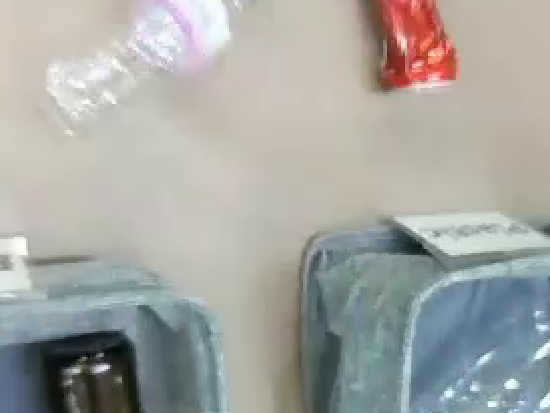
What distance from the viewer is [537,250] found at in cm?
49.5

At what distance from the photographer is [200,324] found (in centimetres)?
38.9

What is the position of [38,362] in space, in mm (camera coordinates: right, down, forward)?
(-141, 88, 406)

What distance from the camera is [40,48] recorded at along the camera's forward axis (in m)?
0.41

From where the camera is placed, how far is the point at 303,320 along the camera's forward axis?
0.49m

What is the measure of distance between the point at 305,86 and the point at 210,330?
19.3cm

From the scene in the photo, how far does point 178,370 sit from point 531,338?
32.4 centimetres

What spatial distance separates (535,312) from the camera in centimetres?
59.4

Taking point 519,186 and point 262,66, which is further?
point 519,186

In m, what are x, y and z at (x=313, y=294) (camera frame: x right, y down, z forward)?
(0.026, 0.059, 0.485)

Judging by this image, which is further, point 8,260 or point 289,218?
point 289,218

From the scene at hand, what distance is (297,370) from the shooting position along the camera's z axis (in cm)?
49.4

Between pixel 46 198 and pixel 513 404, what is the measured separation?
41.7 centimetres

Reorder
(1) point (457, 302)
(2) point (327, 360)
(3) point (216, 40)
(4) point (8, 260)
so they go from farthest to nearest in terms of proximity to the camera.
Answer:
(1) point (457, 302) > (2) point (327, 360) > (3) point (216, 40) > (4) point (8, 260)

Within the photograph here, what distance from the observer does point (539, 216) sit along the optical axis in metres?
0.60

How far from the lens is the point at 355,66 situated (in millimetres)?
513

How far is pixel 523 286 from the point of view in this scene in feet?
1.93

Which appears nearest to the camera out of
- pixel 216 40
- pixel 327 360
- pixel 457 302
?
pixel 216 40

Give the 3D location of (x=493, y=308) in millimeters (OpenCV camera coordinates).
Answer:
(179, 81, 571)

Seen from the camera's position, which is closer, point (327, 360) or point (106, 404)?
point (106, 404)

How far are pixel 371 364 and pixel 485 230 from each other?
0.17 metres

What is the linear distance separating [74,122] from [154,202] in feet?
0.23

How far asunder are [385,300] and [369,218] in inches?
4.68
